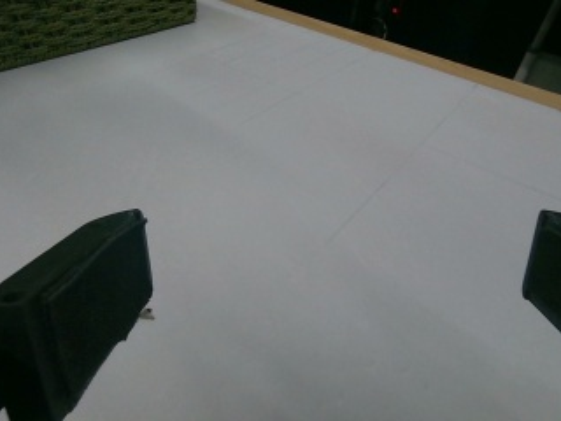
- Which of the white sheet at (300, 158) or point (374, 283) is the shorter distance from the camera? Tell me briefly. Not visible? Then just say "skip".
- Looking at the white sheet at (300, 158) and point (374, 283), the camera sits closer to point (374, 283).
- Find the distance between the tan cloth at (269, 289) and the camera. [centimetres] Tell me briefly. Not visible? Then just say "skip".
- skip
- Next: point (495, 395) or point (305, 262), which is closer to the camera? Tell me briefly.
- Comparing point (495, 395) with point (305, 262), the nearer to the camera is point (495, 395).
